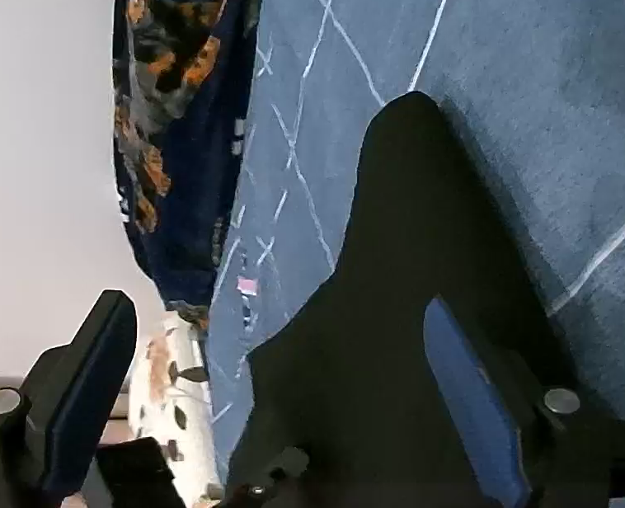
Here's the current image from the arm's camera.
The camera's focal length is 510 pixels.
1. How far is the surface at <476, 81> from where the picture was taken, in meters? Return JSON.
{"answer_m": 0.180}
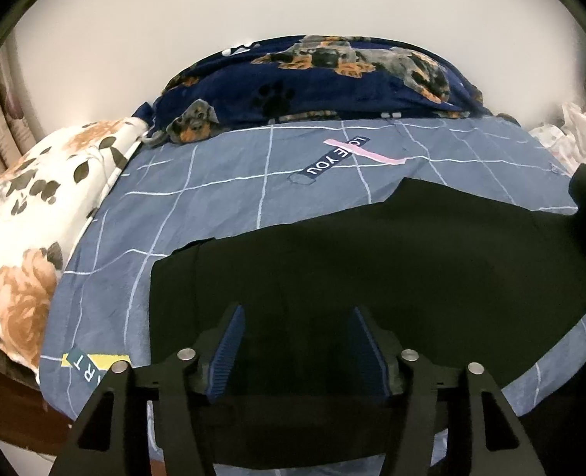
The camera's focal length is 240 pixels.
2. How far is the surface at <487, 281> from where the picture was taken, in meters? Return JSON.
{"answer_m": 0.151}
